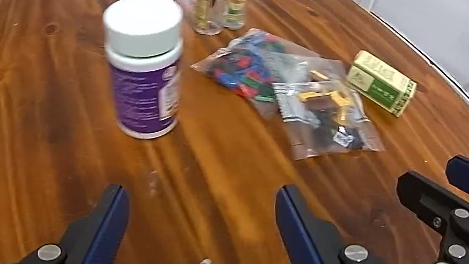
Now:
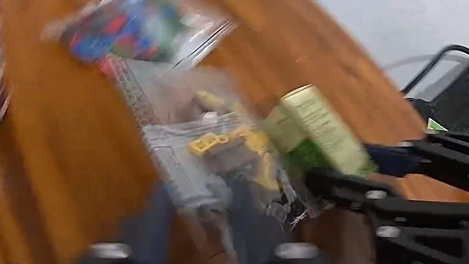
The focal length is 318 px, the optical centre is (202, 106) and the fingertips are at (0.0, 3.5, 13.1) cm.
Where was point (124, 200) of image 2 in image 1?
[265, 176]
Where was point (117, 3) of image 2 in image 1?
[242, 46]
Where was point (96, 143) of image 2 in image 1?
[242, 138]
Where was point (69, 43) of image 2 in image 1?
[214, 74]
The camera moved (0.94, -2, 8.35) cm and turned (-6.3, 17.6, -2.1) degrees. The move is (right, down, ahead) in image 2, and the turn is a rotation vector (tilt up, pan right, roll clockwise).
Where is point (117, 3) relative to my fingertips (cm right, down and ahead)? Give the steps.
Same point in image 1: (242, 46)
Lens distortion: too large to triangulate
Depth by eye ~ 20.7 cm
Right of the camera ~ -5.9 cm
Down from the camera ~ -7.1 cm
Offset = (right, down, depth) - fingertips = (-5.9, -7.1, 20.7) - (0.0, 3.5, 13.1) = (-5.9, -10.6, 7.6) cm
Between the fingers? no
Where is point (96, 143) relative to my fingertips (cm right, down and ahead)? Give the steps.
Same point in image 1: (242, 138)
Lens distortion: too large to triangulate
Depth by eye ~ 15.3 cm
Right of the camera ~ -5.3 cm
Down from the camera ~ 1.9 cm
Offset = (right, down, depth) - fingertips = (-5.3, 1.9, 15.3) - (0.0, 3.5, 13.1) = (-5.3, -1.6, 2.2) cm
Between the fingers? no
